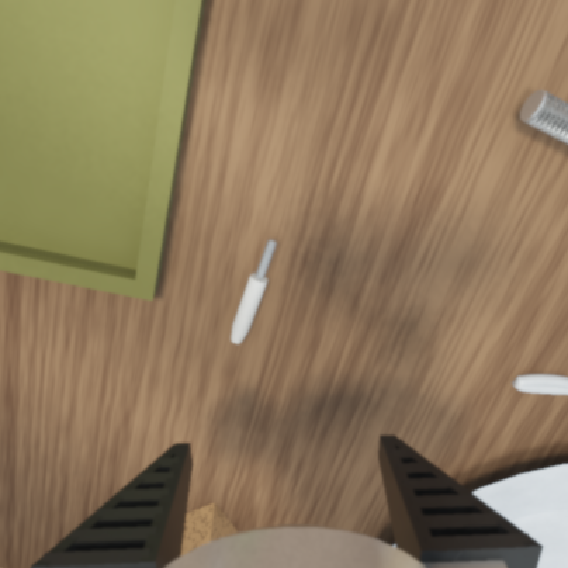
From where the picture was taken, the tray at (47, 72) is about 175 millimetres away.
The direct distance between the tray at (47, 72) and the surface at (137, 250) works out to 71 millimetres.
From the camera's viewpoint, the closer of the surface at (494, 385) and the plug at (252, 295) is the plug at (252, 295).
